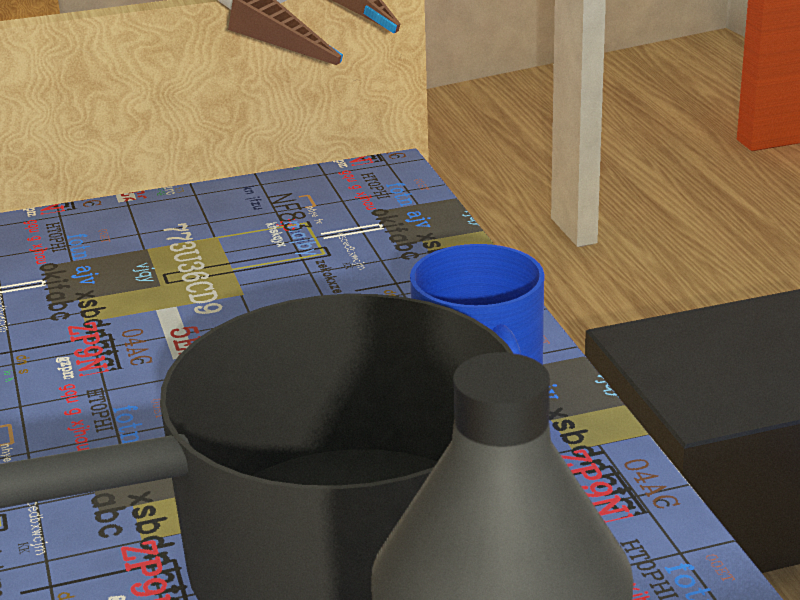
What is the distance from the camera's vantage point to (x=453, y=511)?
1.581 ft

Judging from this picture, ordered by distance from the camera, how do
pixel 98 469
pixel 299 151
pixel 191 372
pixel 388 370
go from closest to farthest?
pixel 98 469 → pixel 191 372 → pixel 388 370 → pixel 299 151

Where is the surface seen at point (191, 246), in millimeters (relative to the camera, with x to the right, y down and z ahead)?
(-170, -44, 1248)

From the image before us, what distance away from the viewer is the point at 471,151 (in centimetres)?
345.3

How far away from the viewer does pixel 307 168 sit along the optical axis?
4.513 feet

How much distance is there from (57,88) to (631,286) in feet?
5.78

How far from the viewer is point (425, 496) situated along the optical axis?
1.626ft

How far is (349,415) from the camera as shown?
969 millimetres

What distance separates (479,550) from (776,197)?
2.84 m

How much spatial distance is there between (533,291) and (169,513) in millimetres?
265

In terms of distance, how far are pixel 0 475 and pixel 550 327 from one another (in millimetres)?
481

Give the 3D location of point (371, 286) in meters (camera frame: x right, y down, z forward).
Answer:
(-0.022, -0.010, 1.179)

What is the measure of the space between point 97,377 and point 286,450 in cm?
18.1

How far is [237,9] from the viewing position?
118.3 cm

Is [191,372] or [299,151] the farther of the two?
[299,151]

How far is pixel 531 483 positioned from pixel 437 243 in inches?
30.24

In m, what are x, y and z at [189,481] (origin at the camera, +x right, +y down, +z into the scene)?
(-0.111, 0.096, 0.806)

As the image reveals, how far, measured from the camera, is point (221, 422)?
924 mm

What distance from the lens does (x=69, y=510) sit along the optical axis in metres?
0.94

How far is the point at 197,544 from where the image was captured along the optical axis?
0.83 meters

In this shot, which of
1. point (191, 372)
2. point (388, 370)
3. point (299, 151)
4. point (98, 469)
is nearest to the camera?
point (98, 469)

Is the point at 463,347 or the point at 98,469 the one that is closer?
the point at 98,469
